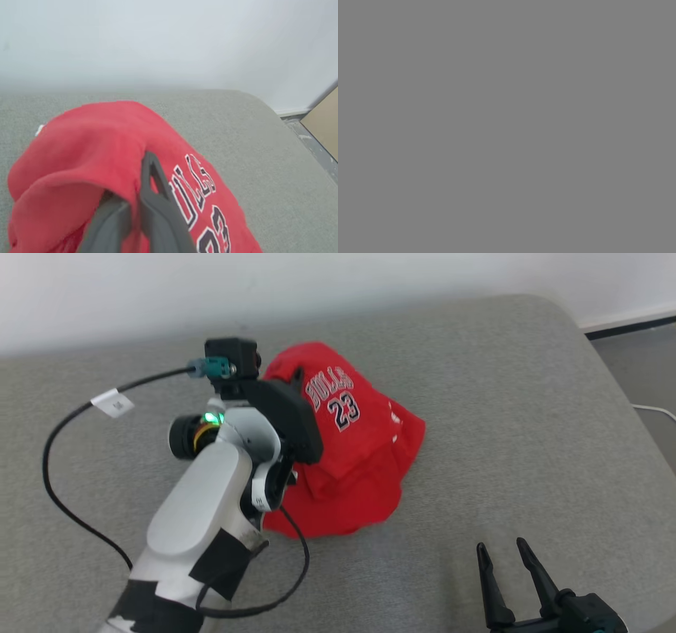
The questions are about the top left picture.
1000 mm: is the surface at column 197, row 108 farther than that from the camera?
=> no
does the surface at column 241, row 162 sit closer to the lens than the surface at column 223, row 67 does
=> yes
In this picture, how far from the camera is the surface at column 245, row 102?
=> about 599 mm
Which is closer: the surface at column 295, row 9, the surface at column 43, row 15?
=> the surface at column 43, row 15
